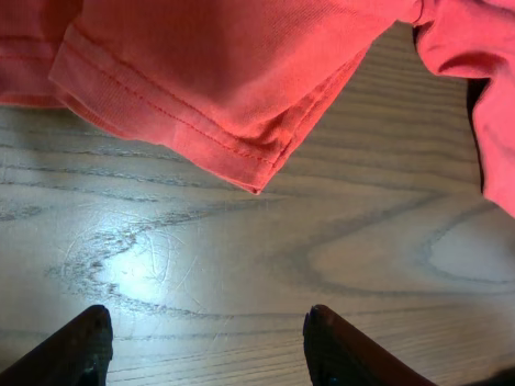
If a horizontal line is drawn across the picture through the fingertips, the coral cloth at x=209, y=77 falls above it.
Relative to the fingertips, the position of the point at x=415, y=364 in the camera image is lower.
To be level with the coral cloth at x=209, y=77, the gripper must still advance 2.2in.
